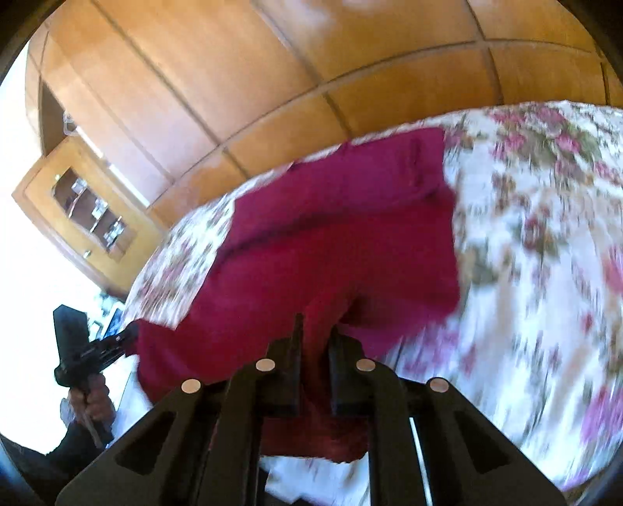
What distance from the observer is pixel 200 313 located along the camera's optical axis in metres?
0.361

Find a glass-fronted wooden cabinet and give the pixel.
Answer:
(90, 214)

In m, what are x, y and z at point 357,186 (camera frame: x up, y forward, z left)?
(0.100, 0.312, -0.063)

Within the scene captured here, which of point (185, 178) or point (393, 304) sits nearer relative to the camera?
point (393, 304)

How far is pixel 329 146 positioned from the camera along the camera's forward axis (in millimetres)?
579

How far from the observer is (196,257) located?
0.554m

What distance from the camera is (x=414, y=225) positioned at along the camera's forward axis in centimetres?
23.8

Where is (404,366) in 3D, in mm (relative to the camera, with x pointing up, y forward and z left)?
(-85, 168, -75)

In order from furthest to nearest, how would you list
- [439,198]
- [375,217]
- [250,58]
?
[250,58] > [375,217] > [439,198]

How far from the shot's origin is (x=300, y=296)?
0.889 feet

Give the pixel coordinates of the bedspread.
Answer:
(545, 253)

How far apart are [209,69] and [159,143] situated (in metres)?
0.409

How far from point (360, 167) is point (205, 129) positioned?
1.885 ft

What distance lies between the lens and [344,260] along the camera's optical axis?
266 millimetres

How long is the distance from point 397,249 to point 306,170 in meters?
0.240

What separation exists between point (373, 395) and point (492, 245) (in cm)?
19.9

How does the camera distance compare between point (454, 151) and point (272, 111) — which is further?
point (272, 111)

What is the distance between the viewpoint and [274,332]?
0.260 metres

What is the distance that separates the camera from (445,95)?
14.25 inches
